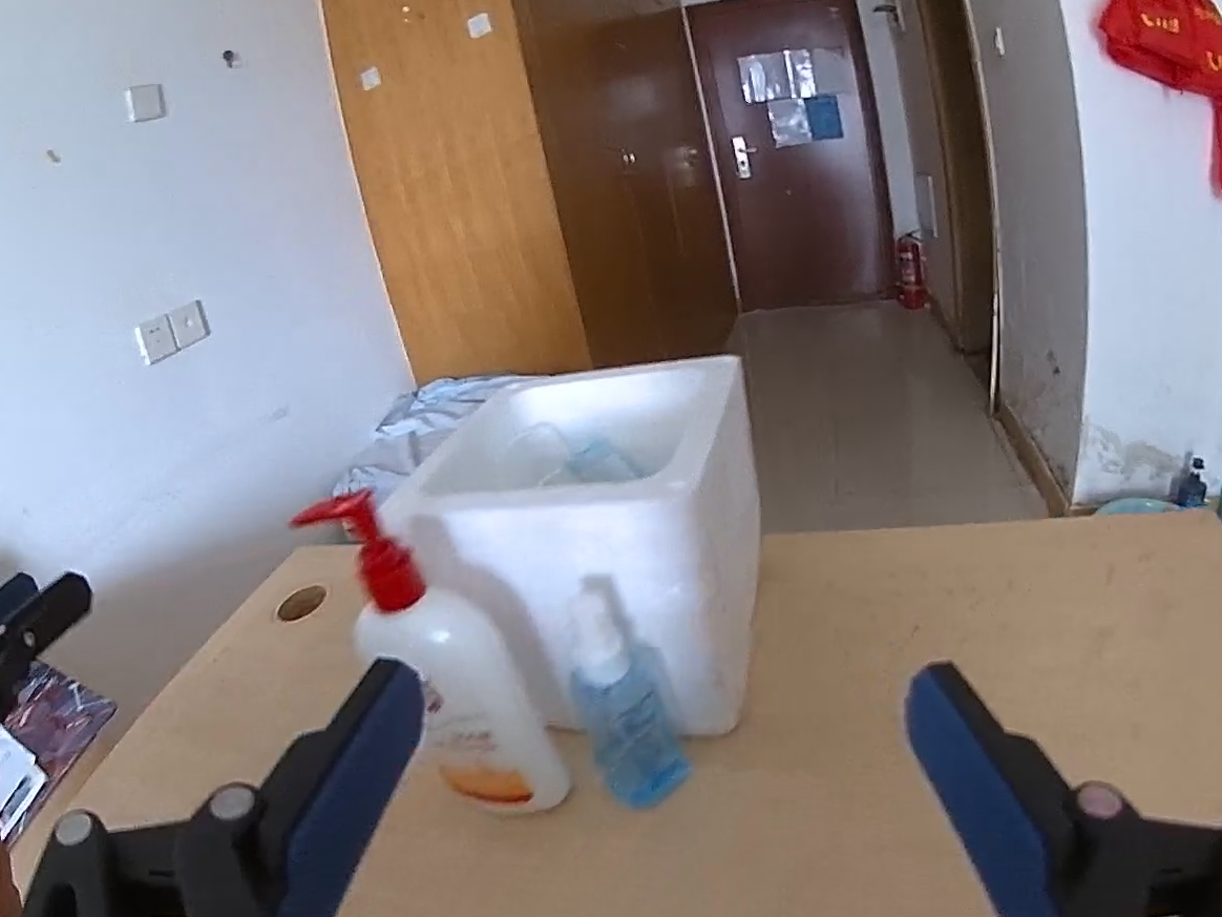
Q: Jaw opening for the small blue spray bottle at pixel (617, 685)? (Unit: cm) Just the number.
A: 4.1
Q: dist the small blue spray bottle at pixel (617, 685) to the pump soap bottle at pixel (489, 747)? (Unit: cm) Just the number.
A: 7.3
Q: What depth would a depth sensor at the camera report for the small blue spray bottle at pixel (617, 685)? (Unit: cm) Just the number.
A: 28.4
